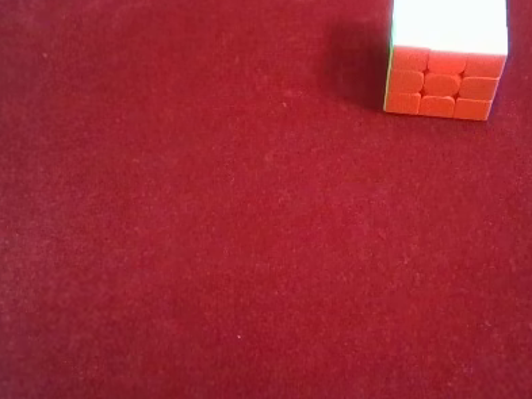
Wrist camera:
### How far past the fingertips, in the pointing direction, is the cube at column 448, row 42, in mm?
Around 289 millimeters

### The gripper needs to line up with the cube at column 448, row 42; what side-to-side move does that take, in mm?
Right by 70 millimeters

